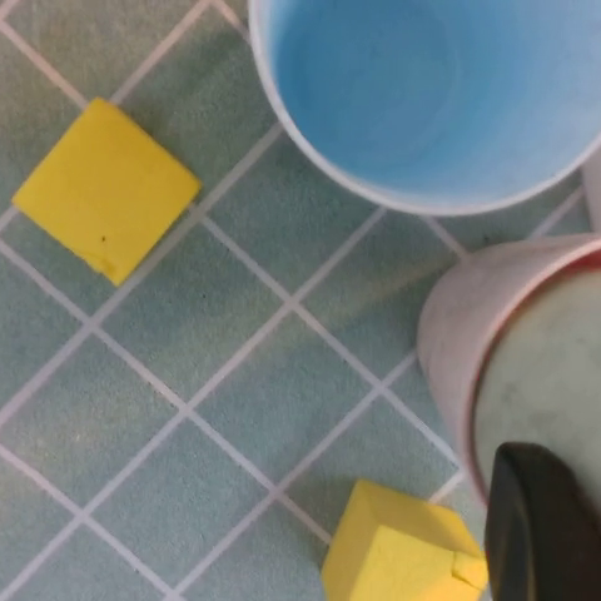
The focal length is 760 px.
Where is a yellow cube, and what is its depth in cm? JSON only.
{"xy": [107, 193], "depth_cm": 19.9}
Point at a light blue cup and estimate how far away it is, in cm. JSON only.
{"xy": [440, 107], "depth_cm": 23.0}
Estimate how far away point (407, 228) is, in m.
0.241
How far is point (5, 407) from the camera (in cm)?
23.9
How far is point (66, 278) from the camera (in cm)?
23.6
